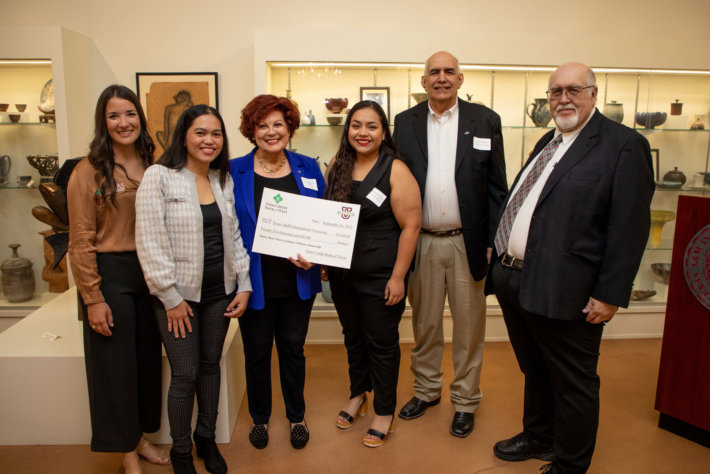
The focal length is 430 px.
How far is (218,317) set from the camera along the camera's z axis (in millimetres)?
2053

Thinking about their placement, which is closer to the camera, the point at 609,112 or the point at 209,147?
the point at 209,147

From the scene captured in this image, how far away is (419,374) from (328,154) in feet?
6.65

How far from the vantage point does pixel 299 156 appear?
2.24m

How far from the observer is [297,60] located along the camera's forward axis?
11.1 ft

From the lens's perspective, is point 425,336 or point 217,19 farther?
point 217,19

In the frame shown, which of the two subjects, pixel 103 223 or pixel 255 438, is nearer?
pixel 103 223

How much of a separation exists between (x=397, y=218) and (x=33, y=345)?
2.17 m

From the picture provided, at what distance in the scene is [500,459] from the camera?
2.32 metres

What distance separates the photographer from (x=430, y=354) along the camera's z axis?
2697 millimetres

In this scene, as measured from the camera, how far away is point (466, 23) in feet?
13.2

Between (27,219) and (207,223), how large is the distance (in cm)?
327

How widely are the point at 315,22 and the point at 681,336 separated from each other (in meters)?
3.69

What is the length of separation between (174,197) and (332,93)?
2.16 meters

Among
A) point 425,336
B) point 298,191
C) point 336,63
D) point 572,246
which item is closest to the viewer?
point 572,246

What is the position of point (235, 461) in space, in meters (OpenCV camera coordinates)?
(-0.64, 1.20, 2.30)

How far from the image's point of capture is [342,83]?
362cm

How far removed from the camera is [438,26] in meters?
4.00

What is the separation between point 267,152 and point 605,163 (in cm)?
149

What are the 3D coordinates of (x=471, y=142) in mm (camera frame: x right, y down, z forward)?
(651, -523, 2395)

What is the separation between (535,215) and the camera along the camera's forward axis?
6.06ft

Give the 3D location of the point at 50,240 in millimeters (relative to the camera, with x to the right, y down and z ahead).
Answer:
(-1482, 15, 2096)

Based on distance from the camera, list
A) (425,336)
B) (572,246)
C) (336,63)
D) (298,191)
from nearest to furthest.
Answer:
(572,246) < (298,191) < (425,336) < (336,63)
